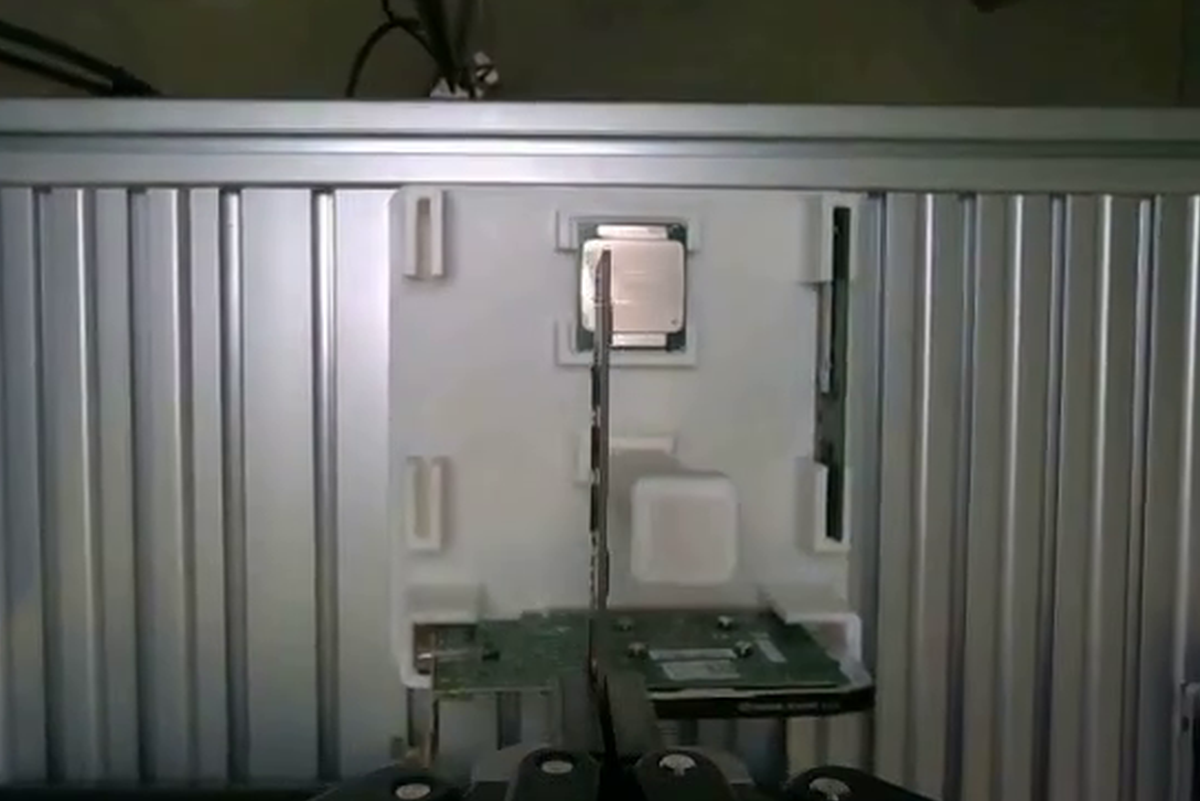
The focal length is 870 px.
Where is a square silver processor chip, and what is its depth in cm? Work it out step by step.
Position in the image: (647, 252)
Opposite edges: (633, 226), (633, 347)
Apparent size = 347 − 226 = 121 px
Actual size ≈ 4.8 cm
Depth = focal length × actual size ÷ apparent size = 870 × 4.8 ÷ 121 = 34.5 cm
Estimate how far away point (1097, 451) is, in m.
0.376
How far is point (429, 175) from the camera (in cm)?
36.3
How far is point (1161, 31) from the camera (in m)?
1.228
